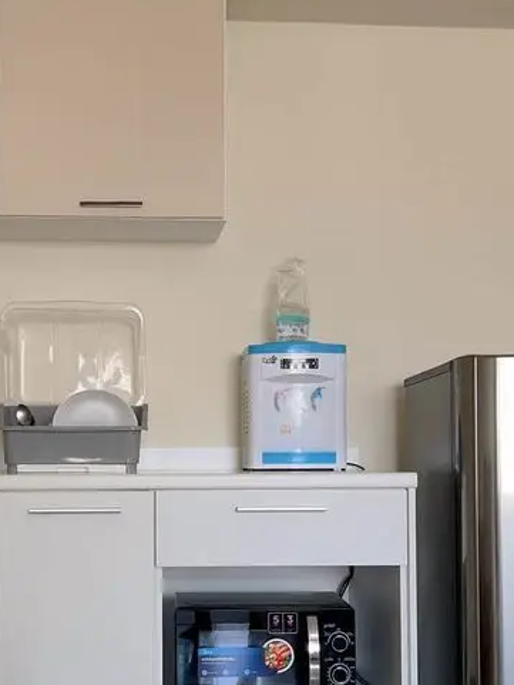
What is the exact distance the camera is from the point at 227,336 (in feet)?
9.06

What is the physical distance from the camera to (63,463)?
228 centimetres

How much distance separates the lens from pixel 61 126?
246 cm

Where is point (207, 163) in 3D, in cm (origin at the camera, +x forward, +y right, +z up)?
(250, -13, 47)

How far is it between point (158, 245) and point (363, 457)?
87 cm

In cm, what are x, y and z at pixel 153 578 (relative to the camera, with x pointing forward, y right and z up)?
(210, -24, -54)

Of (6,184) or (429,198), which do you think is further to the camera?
(429,198)

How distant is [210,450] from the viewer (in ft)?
8.83

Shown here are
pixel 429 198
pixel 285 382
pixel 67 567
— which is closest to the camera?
pixel 67 567

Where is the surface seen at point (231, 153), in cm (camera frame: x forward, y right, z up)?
(283, -8, 55)

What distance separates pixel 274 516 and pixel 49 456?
58cm

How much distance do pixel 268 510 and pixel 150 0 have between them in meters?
1.37

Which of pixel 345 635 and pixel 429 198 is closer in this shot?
pixel 345 635

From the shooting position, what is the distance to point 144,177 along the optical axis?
8.14ft

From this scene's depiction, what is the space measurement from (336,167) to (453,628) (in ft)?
4.54

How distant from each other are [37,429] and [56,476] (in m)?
0.22

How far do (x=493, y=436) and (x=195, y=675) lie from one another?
3.00 feet

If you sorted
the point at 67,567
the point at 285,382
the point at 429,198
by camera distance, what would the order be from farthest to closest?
the point at 429,198
the point at 285,382
the point at 67,567

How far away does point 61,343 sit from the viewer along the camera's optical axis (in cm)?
270

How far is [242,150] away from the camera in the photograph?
283 centimetres

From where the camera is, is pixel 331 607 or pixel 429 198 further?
pixel 429 198

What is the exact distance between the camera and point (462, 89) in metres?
2.94

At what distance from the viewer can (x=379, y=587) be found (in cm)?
238
